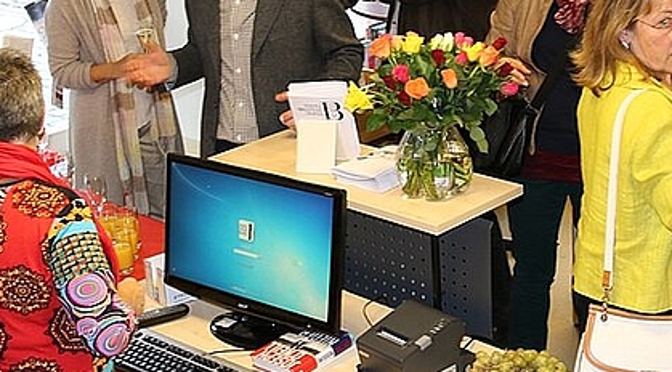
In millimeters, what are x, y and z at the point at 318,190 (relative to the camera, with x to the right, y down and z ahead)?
(-39, 8, 2766)

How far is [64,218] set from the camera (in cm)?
245

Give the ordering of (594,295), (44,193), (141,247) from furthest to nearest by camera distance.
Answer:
1. (141,247)
2. (594,295)
3. (44,193)

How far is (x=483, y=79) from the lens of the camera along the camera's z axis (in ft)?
9.81

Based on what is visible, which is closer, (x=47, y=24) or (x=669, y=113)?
(x=669, y=113)

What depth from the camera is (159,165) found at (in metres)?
4.78

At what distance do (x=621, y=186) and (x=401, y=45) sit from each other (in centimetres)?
64

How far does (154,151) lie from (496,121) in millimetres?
1504

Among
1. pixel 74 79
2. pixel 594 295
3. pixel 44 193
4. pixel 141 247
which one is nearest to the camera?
pixel 44 193

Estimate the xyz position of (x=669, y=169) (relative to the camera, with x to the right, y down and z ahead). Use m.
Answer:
(0.69, -0.04, 2.66)

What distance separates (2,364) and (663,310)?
1413mm

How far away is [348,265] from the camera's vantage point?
11.1 feet

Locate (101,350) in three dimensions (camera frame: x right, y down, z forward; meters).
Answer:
(-0.45, 0.32, 2.47)

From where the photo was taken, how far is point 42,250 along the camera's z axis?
2437 millimetres

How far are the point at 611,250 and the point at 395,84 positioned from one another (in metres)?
0.63

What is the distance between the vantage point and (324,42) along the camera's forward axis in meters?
3.84

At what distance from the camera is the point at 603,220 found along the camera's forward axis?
284 centimetres

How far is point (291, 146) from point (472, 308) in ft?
2.39

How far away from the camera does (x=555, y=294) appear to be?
514 centimetres

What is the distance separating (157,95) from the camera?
15.5 feet

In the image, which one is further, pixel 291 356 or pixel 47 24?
pixel 47 24

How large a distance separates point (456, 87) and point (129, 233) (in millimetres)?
997

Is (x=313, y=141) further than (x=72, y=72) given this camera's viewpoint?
No
